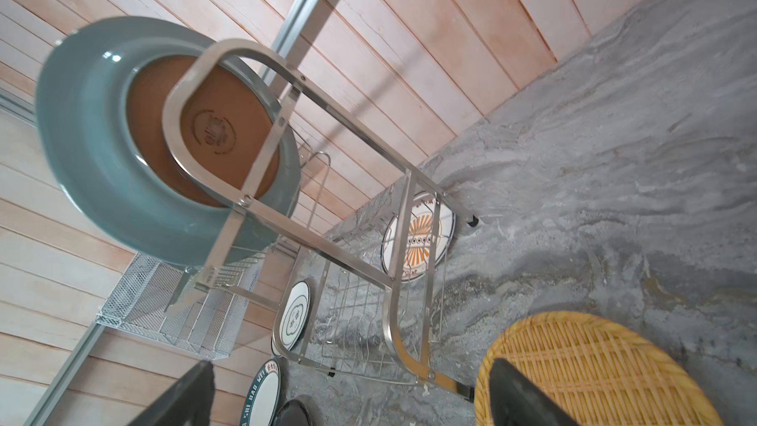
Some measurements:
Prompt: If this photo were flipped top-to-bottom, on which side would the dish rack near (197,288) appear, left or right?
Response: left

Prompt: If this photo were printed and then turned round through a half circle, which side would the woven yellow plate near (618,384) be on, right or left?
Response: left

